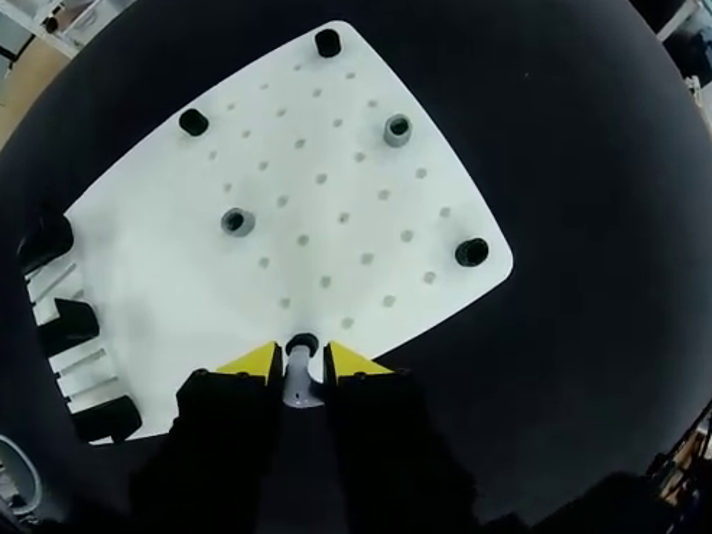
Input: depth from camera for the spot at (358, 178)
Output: The spot at (358, 178) sits about 12.8 centimetres away.
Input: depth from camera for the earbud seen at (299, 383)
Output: The earbud seen at (299, 383) sits about 9.5 centimetres away.
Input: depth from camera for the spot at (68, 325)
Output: The spot at (68, 325) sits about 10.0 centimetres away.
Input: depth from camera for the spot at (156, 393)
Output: The spot at (156, 393) sits about 13.0 centimetres away.
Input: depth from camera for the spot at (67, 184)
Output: The spot at (67, 184) sits about 14.0 centimetres away.
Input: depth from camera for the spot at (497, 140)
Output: The spot at (497, 140) sits about 13.1 centimetres away.
